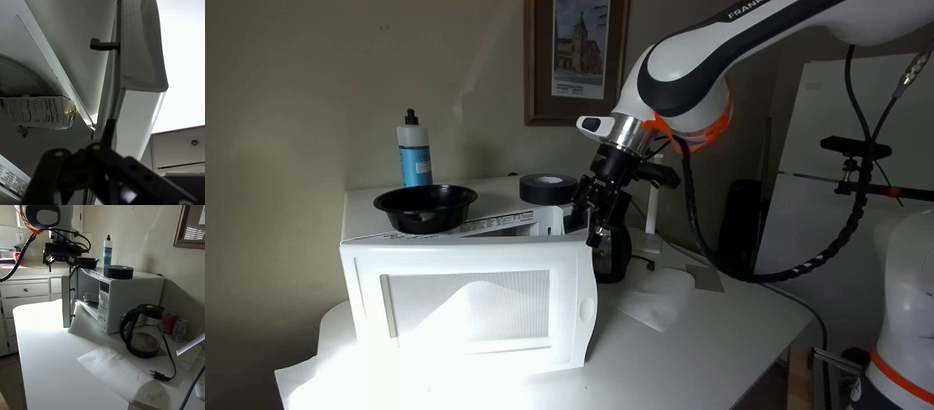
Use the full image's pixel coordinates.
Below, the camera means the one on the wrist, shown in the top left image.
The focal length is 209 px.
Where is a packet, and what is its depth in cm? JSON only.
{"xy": [34, 110], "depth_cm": 45.5}
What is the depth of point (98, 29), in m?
0.430
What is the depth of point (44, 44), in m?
0.417
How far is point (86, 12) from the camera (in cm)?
40.5
